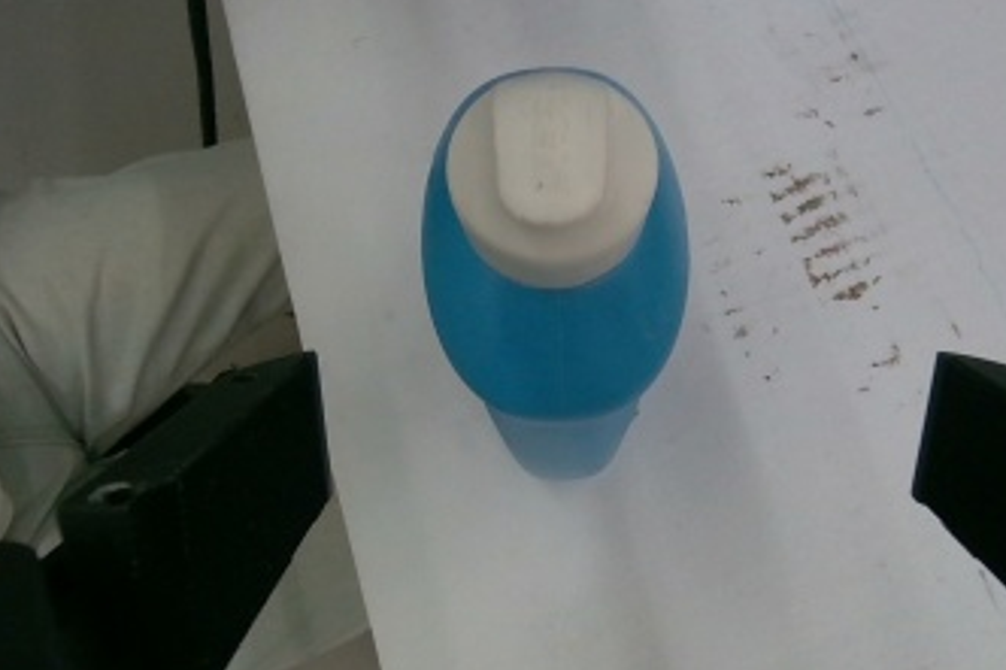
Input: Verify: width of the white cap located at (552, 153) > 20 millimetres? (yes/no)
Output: Yes
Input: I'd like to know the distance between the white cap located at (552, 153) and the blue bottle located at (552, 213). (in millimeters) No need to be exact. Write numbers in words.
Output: Nine millimetres
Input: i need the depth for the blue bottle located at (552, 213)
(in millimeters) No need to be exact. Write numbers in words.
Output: Eighty-nine millimetres
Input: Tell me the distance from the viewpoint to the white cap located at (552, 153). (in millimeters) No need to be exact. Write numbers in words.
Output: Ninety-one millimetres
